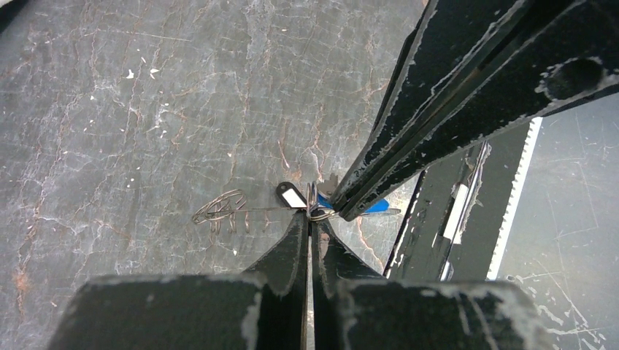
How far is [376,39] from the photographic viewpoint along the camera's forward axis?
0.40m

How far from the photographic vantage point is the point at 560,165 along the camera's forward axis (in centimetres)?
41.2

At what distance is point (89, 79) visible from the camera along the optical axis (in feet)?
1.11

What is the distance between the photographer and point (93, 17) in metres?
0.35

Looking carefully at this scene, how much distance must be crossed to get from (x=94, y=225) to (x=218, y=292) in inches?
14.06

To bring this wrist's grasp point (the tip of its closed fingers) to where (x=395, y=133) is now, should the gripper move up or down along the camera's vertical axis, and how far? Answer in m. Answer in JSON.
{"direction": "up", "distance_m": 0.031}

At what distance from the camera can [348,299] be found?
0.106ft

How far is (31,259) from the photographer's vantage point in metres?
0.30

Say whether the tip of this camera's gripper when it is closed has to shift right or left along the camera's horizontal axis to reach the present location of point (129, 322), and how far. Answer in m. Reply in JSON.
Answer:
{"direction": "left", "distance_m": 0.016}

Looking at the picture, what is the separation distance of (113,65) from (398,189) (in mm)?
352

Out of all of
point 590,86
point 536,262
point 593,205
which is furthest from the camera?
point 593,205

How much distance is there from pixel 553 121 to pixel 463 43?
18.05 inches

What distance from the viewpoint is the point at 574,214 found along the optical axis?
402 millimetres

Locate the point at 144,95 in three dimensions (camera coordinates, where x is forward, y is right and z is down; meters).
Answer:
(0.345, -0.188, -0.089)

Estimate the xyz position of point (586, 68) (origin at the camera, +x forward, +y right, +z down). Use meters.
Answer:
(0.060, 0.052, -0.021)

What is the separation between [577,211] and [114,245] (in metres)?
0.55

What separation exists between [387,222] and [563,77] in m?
0.31

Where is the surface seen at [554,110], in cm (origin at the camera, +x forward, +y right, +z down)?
(6.9, 5.3, -1.4)

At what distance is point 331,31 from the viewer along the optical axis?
1.293ft

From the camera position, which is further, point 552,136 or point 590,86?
point 552,136

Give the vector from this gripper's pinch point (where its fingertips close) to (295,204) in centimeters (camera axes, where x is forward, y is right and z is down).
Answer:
(20.1, -1.9, 1.3)

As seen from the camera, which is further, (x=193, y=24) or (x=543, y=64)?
(x=193, y=24)

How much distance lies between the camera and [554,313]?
0.38m

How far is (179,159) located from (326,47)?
220mm

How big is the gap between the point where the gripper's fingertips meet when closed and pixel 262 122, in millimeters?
233

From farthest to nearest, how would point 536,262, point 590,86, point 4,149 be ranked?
point 536,262 → point 4,149 → point 590,86

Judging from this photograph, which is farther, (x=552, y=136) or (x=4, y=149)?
(x=552, y=136)
